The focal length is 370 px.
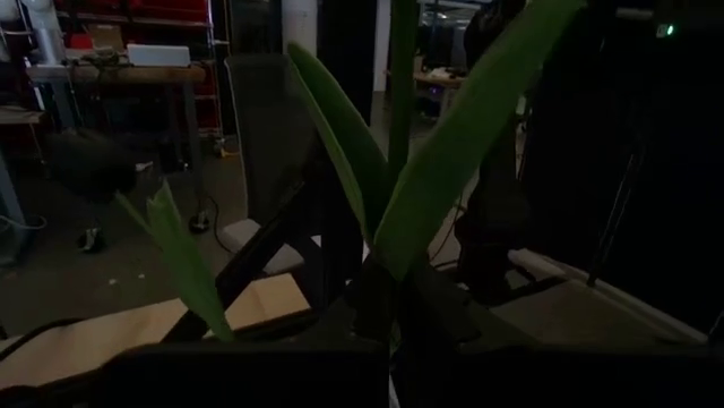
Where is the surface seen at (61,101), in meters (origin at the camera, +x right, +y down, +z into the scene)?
(-1.429, -0.500, 1.710)

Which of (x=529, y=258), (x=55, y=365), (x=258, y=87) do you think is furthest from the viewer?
(x=529, y=258)

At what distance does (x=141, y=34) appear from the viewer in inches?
121.28

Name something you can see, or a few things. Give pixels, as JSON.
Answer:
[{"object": "green stem", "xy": [403, 102]}]

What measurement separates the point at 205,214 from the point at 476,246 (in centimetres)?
222.9

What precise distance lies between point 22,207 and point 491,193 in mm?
2730

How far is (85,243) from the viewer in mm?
1956

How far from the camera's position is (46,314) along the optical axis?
4.983 feet

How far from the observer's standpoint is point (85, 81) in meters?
1.721

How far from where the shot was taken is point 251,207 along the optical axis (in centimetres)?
108.3

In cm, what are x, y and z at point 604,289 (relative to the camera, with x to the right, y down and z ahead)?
(131.7, 44.9, 199.0)

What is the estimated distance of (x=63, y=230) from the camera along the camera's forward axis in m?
2.136

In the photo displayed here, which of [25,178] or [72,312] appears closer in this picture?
[72,312]

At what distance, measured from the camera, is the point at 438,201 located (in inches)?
3.54

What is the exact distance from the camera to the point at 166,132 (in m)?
2.760

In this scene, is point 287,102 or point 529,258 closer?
point 287,102

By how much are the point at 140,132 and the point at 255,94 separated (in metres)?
2.107

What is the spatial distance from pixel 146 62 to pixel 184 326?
205.0 cm
